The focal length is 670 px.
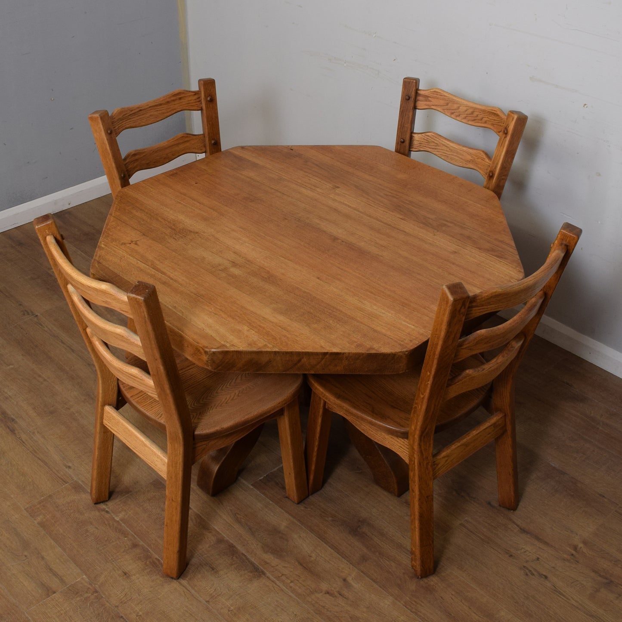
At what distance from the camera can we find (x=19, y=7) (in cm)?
272

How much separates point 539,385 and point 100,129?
168cm

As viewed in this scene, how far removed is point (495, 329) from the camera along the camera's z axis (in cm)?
135

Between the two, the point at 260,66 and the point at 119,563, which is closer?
the point at 119,563

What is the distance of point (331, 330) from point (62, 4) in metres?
2.26

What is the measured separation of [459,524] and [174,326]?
101 cm

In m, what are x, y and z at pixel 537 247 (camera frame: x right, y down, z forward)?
(0.84, -0.23, 2.46)

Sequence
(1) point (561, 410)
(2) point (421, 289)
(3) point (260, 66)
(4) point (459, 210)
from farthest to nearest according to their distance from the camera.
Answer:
1. (3) point (260, 66)
2. (1) point (561, 410)
3. (4) point (459, 210)
4. (2) point (421, 289)

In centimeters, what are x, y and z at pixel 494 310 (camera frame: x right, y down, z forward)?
(36, 0, 130)

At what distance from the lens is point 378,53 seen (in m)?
2.62

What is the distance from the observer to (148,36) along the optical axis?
10.5ft

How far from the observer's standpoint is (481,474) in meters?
2.03

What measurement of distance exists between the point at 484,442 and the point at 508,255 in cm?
48

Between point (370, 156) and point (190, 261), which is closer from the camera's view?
point (190, 261)

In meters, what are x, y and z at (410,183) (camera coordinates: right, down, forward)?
(0.30, -0.38, 2.01)

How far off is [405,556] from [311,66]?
81.1 inches

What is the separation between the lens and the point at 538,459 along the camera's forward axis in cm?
208

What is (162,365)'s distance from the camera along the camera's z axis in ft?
4.40

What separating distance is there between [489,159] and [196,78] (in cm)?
196

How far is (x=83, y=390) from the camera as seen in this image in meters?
2.25

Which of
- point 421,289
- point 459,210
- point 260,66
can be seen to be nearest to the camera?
point 421,289

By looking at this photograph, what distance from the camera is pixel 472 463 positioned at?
2.07m

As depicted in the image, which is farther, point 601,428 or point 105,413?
point 601,428
